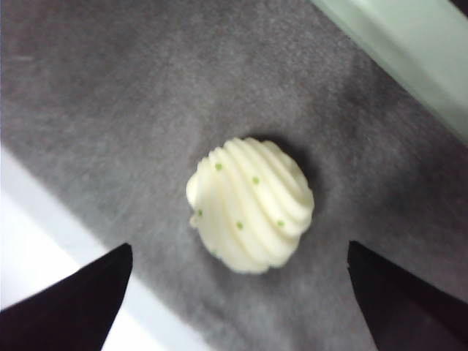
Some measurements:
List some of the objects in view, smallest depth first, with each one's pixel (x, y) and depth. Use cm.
white plastic strip: [423, 44]; 9.6 cm
cream swirled ball: [251, 203]; 13.1 cm
white plastic strip: [42, 243]; 17.5 cm

